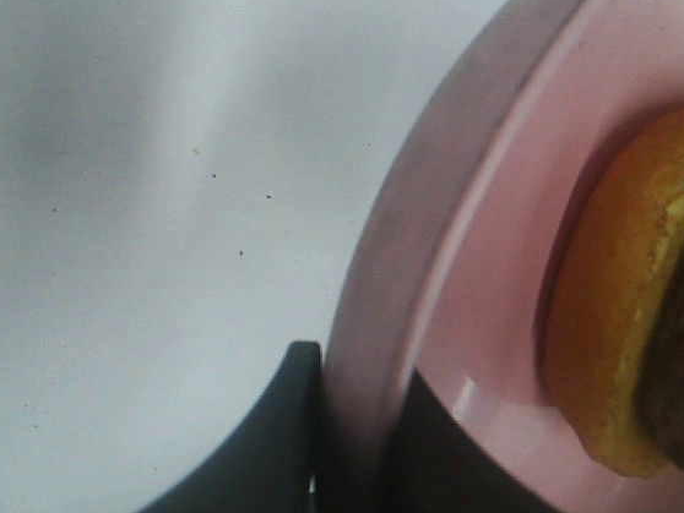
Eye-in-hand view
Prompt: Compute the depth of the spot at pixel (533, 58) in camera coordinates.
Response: 0.084 m

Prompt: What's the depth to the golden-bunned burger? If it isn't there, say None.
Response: 0.136 m

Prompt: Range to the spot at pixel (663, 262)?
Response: 0.135 m

